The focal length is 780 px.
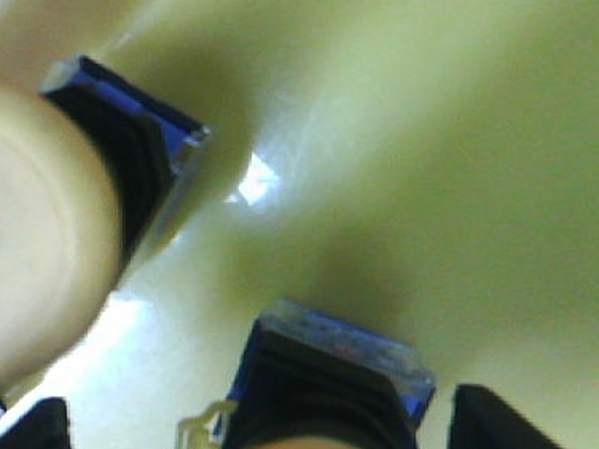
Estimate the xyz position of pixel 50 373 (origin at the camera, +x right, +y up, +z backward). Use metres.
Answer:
(-0.056, -0.033, -0.173)

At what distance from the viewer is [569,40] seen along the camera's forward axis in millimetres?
158

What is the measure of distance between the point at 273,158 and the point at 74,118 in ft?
0.156

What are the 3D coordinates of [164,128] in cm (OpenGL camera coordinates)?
(-2.4, 1.7, -14.0)

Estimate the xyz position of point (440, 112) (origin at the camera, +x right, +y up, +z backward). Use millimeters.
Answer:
(28, 23, -161)

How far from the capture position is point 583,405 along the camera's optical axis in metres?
0.169

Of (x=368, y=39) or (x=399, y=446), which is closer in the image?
(x=399, y=446)

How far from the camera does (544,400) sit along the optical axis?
6.65 inches

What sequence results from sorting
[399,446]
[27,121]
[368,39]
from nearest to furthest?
1. [27,121]
2. [399,446]
3. [368,39]

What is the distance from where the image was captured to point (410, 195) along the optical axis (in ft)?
0.537

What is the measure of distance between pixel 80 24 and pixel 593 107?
0.336 ft

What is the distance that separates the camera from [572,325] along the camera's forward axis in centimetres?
16.6

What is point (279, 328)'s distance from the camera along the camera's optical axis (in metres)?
0.146

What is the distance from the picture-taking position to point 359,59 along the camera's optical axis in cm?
16.0

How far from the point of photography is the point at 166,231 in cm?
16.8

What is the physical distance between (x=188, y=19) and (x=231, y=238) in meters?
0.046

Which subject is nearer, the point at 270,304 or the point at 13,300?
the point at 13,300

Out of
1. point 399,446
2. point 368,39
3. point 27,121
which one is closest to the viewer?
point 27,121

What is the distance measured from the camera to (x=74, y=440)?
173 millimetres

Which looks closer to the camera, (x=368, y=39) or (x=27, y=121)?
(x=27, y=121)

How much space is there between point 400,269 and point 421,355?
1.9cm

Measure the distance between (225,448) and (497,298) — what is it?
70 millimetres

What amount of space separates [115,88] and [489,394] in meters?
0.080
